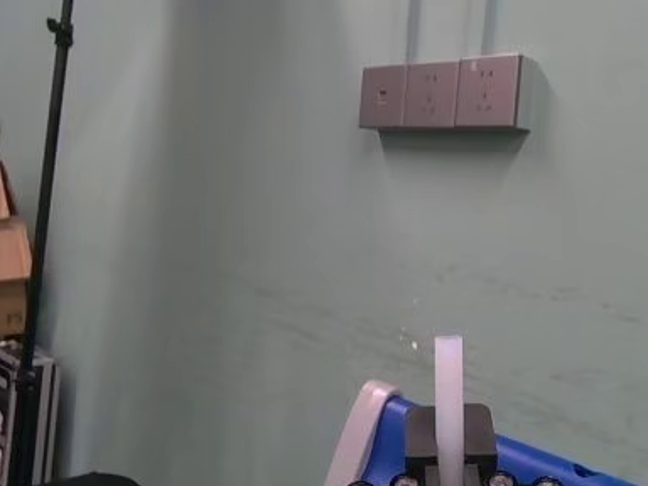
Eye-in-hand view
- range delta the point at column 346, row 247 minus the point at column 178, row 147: -38.4cm.
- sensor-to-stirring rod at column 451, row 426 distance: 15.7cm.
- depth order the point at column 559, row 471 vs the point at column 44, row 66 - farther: The point at column 44, row 66.
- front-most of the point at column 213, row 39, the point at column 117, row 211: The point at column 213, row 39.
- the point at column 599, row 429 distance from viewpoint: 69.4cm.
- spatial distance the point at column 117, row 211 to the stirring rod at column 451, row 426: 150.8cm.
